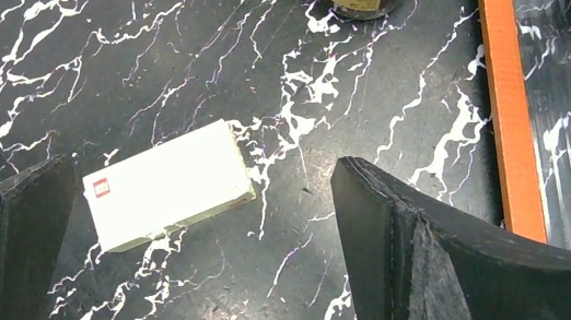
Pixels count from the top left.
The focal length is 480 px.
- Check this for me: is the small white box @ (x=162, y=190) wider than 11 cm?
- no
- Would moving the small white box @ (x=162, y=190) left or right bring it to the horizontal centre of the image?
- right
